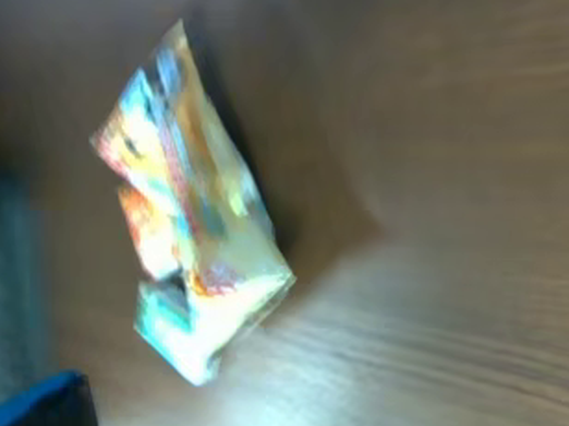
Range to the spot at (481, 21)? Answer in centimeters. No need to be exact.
31 cm.
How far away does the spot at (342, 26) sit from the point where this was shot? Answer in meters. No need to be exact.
0.37 m.
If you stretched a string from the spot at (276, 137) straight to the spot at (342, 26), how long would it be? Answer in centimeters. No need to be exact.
10 cm.
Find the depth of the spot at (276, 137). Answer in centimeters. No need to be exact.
43 cm.
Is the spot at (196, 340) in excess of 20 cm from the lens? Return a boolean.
True
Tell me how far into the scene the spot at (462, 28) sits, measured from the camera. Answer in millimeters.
314 mm.
